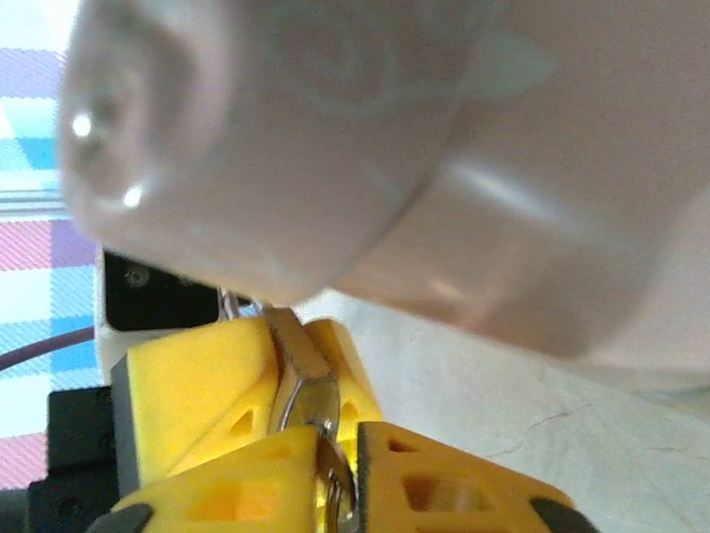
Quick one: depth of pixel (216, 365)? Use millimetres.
98
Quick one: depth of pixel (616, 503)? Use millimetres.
177
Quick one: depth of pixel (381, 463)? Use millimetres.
73
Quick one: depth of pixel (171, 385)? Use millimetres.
99
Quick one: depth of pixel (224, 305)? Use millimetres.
187
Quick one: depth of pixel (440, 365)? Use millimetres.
286
